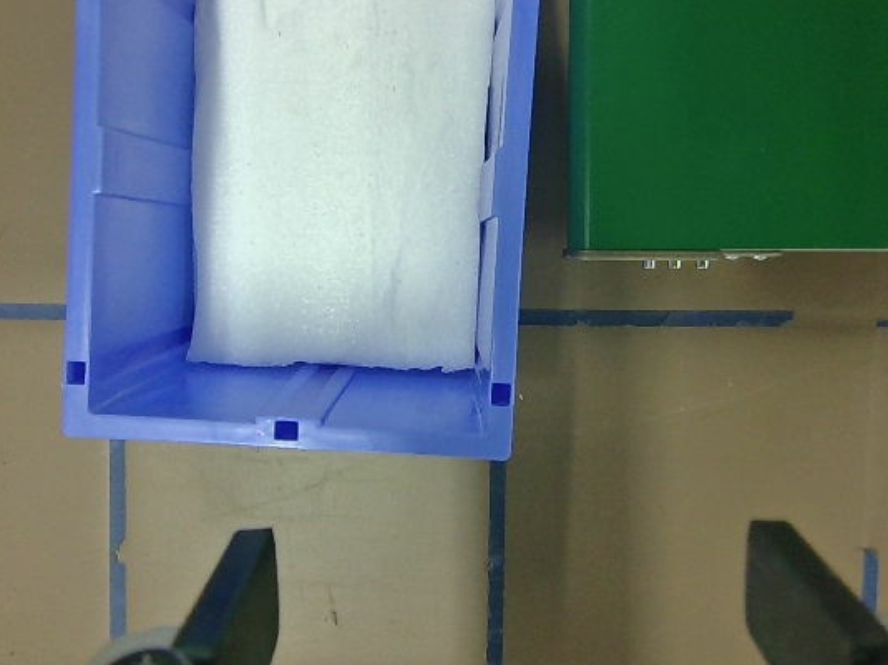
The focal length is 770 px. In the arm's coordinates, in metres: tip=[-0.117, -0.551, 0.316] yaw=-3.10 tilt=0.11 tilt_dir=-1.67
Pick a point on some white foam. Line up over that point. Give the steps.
White foam: pixel (344, 33)
Going straight down, the gripper lands at: (464, 366)
Error right in the picture ≈ -0.065 m
Error up in the picture ≈ 0.194 m
Picture right, in the arm's axes = (cos(yaw), sin(yaw)) = (cos(-3.10), sin(-3.10)) = (-0.999, -0.042)
Picture up, in the arm's axes = (-sin(yaw), cos(yaw)) = (0.042, -0.999)
Move = error right × picture right + error up × picture up = -0.065 × (-0.999, -0.042) + 0.194 × (0.042, -0.999) = (0.073, -0.191) m
Target = tip + move = (-0.117, -0.551) + (0.073, -0.191) = (-0.044, -0.742) m
Distance to move = √(0.073² + (-0.191)²) = 0.204 m
Already lined up (within 0.02 m)? 0.204 ≥ 0.02, so no
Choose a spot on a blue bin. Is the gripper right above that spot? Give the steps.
Blue bin: pixel (133, 387)
Going straight down, the gripper lands at: (464, 366)
Error right in the picture ≈ -0.166 m
Error up in the picture ≈ 0.002 m
Picture right, in the arm's axes = (cos(yaw), sin(yaw)) = (cos(-3.10), sin(-3.10)) = (-0.999, -0.042)
Picture up, in the arm's axes = (-sin(yaw), cos(yaw)) = (0.042, -0.999)
Move = error right × picture right + error up × picture up = -0.166 × (-0.999, -0.042) + 0.002 × (0.042, -0.999) = (0.166, 0.005) m
Target = tip + move = (-0.117, -0.551) + (0.166, 0.005) = (0.049, -0.546) m
Distance to move = √(0.166² + 0.005²) = 0.166 m
Lined up (within 0.02 m)? 0.166 ≥ 0.02, so no
